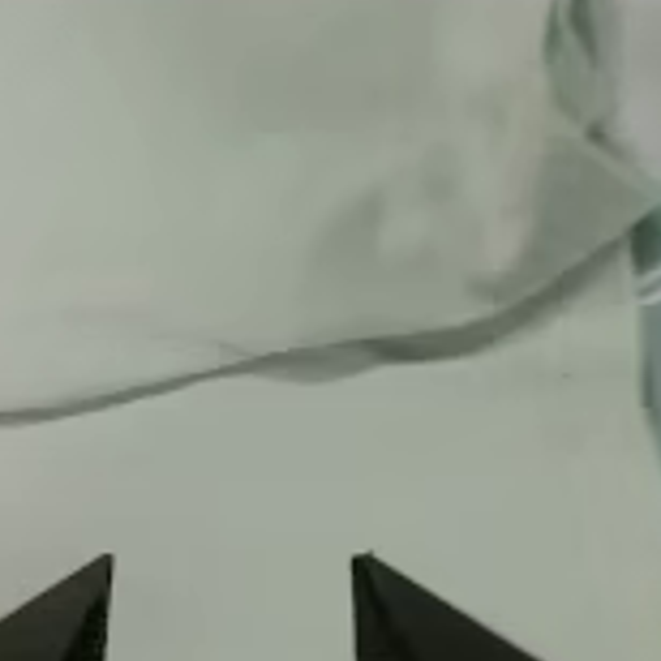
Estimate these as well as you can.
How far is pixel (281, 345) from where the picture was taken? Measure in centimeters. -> 27.7 centimeters
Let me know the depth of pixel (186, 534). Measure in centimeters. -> 31.3 centimeters
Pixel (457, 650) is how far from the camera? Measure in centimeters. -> 14.8 centimeters
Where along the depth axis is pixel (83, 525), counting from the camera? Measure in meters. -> 0.340 meters
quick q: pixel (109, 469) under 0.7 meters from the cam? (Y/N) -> Y
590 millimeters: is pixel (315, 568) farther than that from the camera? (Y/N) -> N
